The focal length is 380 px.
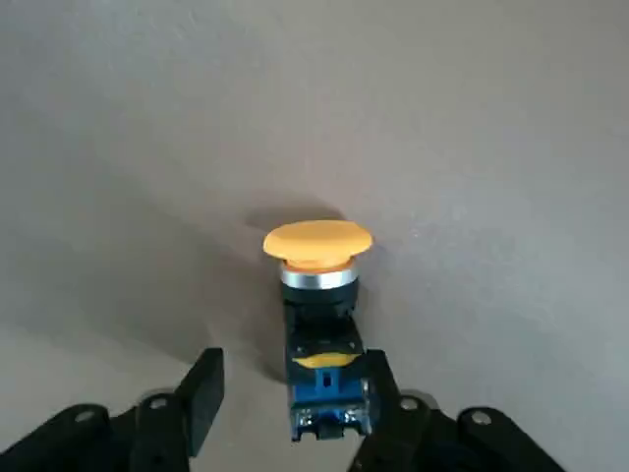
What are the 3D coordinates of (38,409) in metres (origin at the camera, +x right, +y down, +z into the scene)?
(-0.119, 0.072, 0.162)

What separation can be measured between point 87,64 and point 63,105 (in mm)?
17

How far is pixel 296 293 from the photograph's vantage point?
0.129m

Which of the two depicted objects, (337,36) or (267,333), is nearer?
(337,36)

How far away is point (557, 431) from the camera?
183 millimetres

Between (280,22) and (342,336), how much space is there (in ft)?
0.367

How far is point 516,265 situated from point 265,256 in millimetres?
106

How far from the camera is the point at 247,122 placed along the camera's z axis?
14.0 cm

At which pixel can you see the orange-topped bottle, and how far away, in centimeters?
[318, 296], 12.8 centimeters

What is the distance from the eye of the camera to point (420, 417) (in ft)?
0.321

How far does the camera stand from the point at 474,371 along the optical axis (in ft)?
0.565

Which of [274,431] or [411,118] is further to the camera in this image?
[274,431]

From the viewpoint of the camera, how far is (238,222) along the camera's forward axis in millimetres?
149

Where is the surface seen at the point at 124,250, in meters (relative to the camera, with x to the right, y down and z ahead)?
(-0.075, 0.003, 0.148)

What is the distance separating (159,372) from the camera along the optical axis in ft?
0.531

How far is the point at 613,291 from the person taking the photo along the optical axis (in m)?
0.168

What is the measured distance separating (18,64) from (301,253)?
4.63 inches

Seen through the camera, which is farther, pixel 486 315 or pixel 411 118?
pixel 486 315
